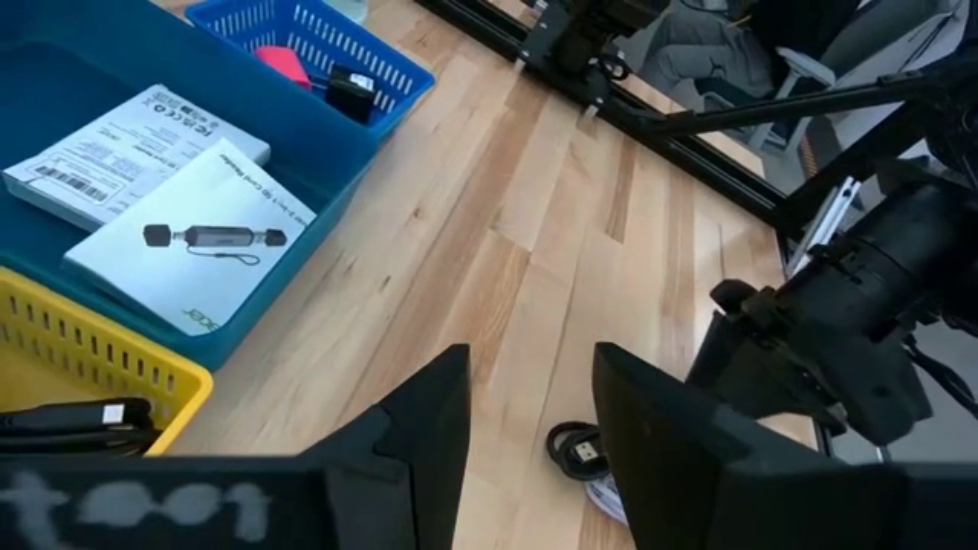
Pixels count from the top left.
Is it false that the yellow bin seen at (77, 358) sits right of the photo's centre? yes
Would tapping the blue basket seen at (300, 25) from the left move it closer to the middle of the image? yes
